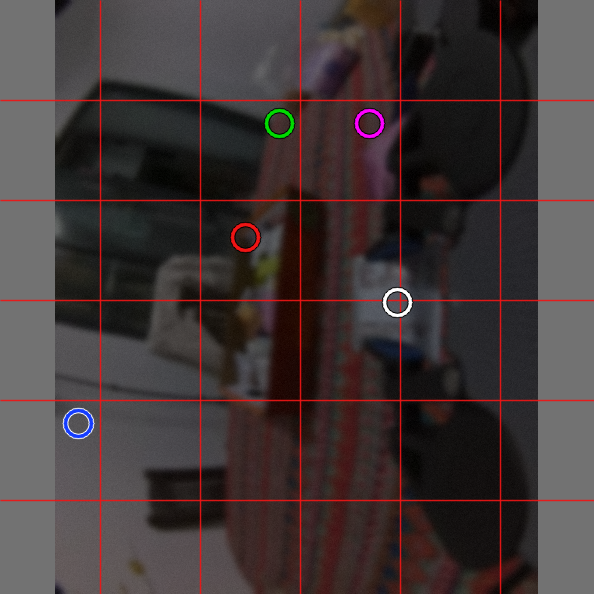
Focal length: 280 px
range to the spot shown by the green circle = 74.9 cm
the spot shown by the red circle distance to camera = 56.9 cm
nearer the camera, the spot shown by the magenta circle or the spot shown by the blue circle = the spot shown by the magenta circle
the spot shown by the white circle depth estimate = 12.4 cm
